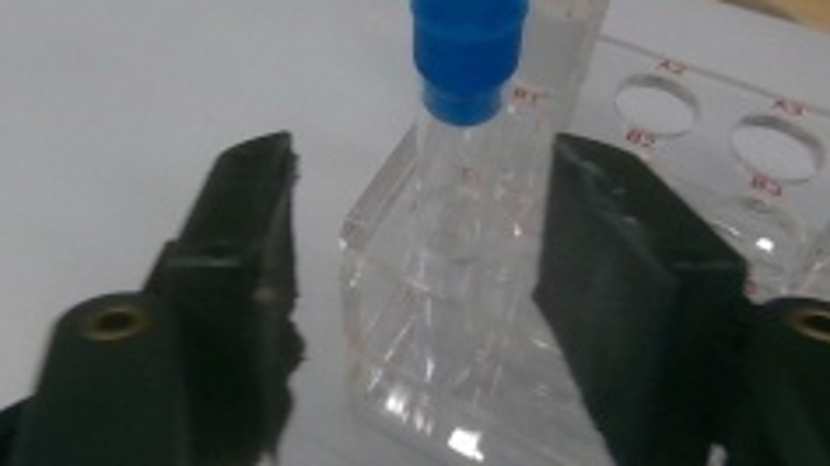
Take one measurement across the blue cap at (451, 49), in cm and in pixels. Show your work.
Real size ~ 1.5 cm
Endpoints: (415, 49), (520, 49)
Size in pixels = 520 - 415 = 105 px
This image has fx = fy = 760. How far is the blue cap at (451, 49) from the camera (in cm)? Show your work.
Distance = focal length * real size / size in pixels = 760 * 1.5 / 105 = 10.9 cm
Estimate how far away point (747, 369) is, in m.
0.068
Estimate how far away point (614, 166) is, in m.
0.090
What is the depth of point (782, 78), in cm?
26.2
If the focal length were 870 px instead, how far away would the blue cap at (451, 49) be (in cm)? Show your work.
Distance = focal length * real size / size in pixels = 870 * 1.5 / 105 = 12.4 cm
